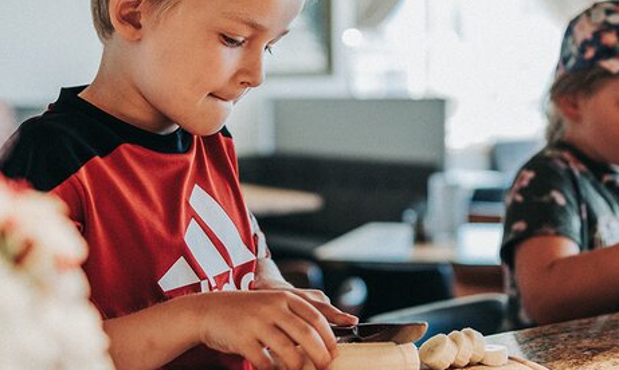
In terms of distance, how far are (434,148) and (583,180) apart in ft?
13.2

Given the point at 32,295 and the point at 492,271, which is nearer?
the point at 32,295

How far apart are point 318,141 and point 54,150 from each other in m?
5.66

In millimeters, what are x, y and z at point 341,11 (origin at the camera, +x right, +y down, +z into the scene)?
(278, -1506, 7727)

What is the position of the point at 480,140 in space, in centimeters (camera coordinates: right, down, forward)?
(165, -43, 859)

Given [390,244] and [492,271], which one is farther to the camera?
[390,244]

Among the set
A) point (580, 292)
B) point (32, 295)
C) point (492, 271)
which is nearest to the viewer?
point (32, 295)

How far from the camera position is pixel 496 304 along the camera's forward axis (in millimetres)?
2083

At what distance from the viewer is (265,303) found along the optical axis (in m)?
0.90

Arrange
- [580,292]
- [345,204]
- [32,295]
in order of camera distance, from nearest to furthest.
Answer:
1. [32,295]
2. [580,292]
3. [345,204]

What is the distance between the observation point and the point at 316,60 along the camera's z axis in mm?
7618

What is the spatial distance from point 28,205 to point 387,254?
10.4ft

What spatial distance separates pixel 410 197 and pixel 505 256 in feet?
13.6

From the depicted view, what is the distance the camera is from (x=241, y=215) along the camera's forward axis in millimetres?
1329

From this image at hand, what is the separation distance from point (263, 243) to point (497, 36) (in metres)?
7.65

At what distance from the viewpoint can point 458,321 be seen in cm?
203

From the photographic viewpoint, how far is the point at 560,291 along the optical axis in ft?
4.79

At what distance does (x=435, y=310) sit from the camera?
2.03 meters

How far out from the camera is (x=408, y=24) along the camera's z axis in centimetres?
826

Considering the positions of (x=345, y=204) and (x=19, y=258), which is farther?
(x=345, y=204)

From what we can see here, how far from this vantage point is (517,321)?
1.71m

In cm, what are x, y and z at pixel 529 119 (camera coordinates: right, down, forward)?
(219, -65, 880)

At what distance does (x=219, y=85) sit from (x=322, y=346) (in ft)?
1.17
